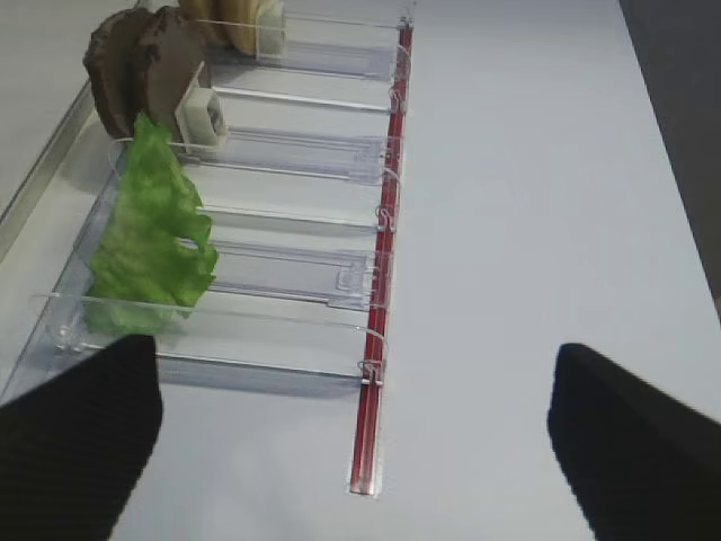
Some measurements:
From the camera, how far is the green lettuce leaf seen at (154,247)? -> It's 27.7cm away.
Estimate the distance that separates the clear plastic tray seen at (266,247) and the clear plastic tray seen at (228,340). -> I get 6.7cm.
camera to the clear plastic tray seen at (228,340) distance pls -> It's roughly 31.0cm from the lens.
